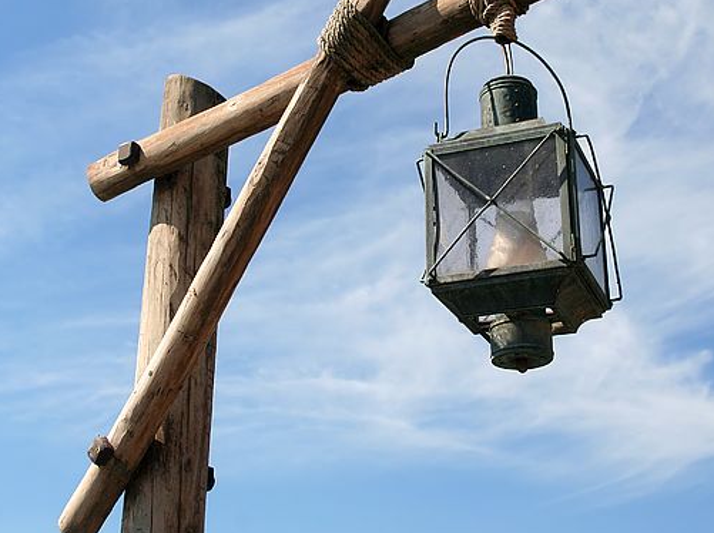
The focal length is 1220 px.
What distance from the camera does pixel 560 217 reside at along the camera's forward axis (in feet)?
10.4

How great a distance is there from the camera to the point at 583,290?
3195 mm

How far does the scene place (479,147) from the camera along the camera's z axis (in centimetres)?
332

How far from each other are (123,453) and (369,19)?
1612 mm

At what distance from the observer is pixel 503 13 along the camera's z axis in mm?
3678

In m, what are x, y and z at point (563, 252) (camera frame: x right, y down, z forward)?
(0.53, -0.03, 3.10)

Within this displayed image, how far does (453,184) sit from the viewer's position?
3.33 meters

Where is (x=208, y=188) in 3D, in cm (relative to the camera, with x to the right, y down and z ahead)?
(-55, -29, 453)

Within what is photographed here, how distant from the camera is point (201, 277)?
13.0 feet

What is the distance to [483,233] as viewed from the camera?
3.24m

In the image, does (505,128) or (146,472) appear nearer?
(505,128)

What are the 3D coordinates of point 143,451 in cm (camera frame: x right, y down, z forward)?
(-70, 60, 402)

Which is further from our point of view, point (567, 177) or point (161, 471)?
point (161, 471)

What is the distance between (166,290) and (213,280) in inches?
17.8

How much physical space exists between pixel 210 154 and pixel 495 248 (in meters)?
1.58

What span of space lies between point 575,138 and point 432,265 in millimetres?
530

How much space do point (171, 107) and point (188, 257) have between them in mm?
595

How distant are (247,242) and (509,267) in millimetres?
1091

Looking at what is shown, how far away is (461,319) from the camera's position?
3.27 meters

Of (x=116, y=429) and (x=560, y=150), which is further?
(x=116, y=429)

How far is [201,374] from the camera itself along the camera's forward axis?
428 cm
